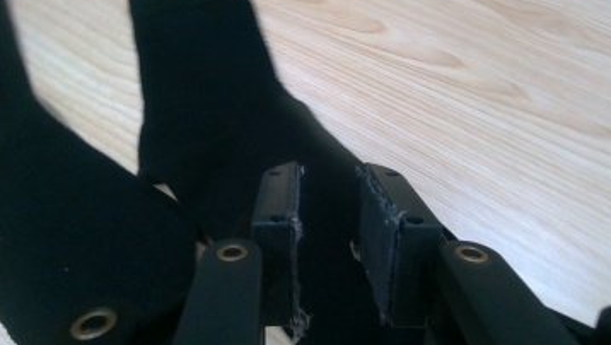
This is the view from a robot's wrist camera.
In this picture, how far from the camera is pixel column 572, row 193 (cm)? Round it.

19 centimeters.

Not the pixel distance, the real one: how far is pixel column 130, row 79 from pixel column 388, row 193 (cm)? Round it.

18 centimeters.

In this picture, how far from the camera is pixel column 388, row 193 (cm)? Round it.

9 centimeters.

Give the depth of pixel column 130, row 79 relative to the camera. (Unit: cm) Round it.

21 centimeters.

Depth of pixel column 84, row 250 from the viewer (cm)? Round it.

16 centimeters.

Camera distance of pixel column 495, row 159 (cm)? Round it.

19 centimeters.

